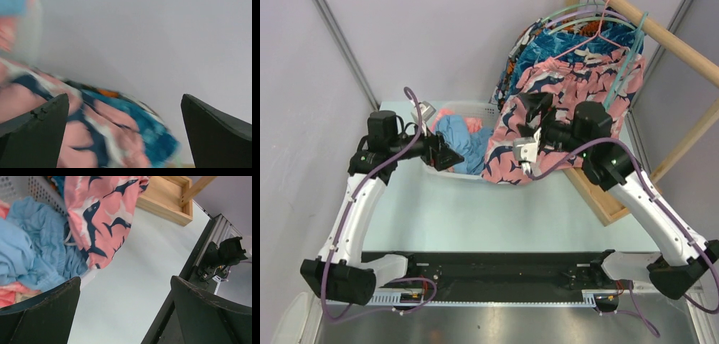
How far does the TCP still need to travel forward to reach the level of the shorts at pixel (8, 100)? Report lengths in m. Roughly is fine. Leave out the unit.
0.09
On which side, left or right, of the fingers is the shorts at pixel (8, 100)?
left
